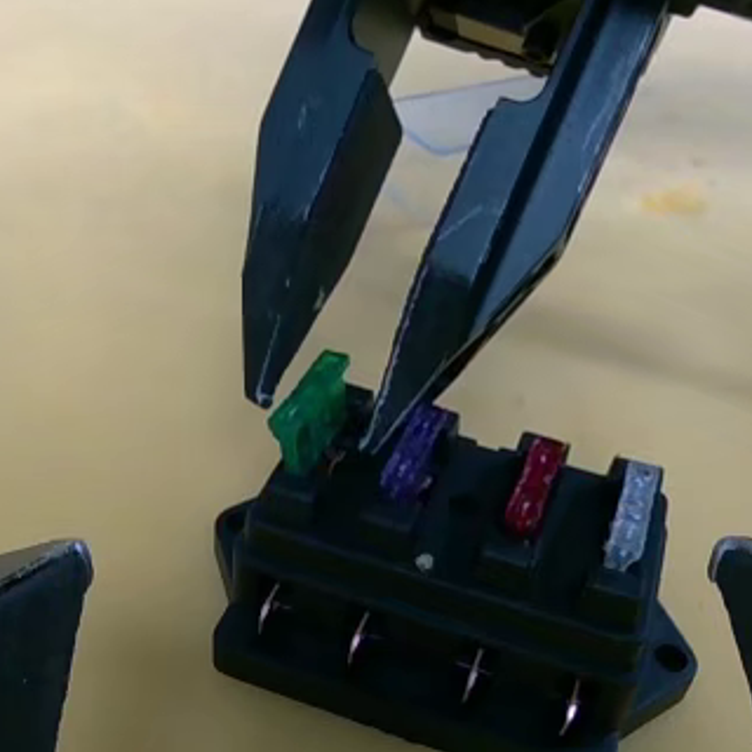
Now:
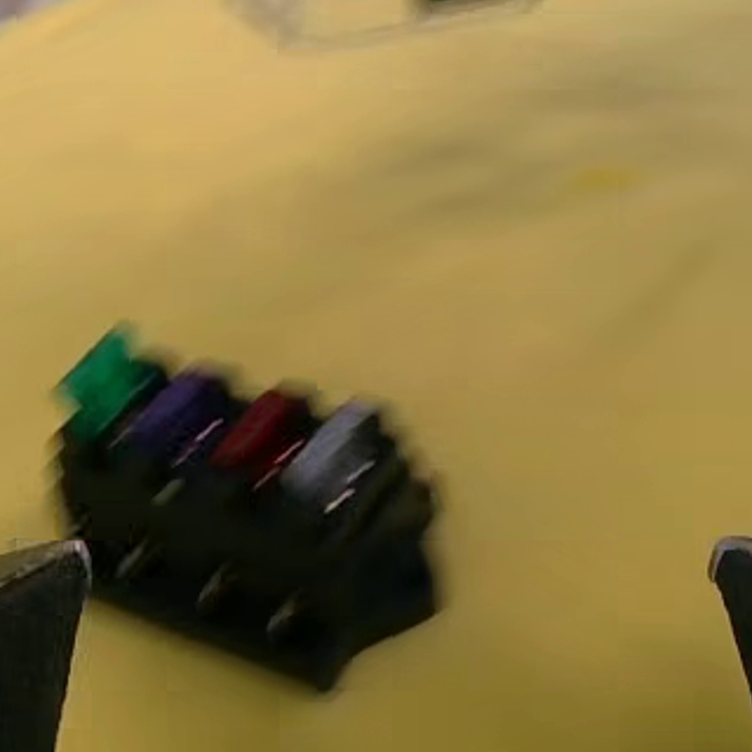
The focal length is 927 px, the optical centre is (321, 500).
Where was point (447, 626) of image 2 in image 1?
[706, 709]
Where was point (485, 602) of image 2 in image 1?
[730, 680]
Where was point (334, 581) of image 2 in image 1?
[633, 672]
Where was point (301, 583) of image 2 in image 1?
[588, 673]
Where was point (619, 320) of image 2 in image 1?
[743, 354]
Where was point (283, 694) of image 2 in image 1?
out of view
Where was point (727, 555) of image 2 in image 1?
on the gripper
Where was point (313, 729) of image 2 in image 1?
out of view
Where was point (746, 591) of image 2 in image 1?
on the gripper
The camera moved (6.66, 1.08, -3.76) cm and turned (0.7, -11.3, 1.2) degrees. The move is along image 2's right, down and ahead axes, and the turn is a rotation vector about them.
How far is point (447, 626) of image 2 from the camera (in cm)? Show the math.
In image 1: (706, 709)
Lens distortion: small
Without the rotation = (706, 709) rotated by (-0.7, 11.3, -1.2) degrees = (950, 734)
Disparity in x = 950 - 447 = 503 px
Pixels from centre = 950 - 321 = 629 px
Depth = (focal length · move right - pixels from centre · move ahead) / disparity = (927 · 6.66 - 629 · (-3.76)) / 503 = (6173.82 - (-2365.04)) / 503 = 8538.86 / 503 = 17.0 cm
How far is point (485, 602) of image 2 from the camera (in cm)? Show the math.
In image 1: (730, 680)
Lens distortion: small
Without the rotation = (730, 680) rotated by (-0.7, 11.3, -1.2) degrees = (979, 702)
Disparity in x = 979 - 485 = 494 px
Pixels from centre = 979 - 321 = 658 px
Depth = (focal length · move right - pixels from centre · move ahead) / disparity = (927 · 6.66 - 658 · (-3.76)) / 494 = (6173.82 - (-2474.08)) / 494 = 8647.9 / 494 = 17.5 cm
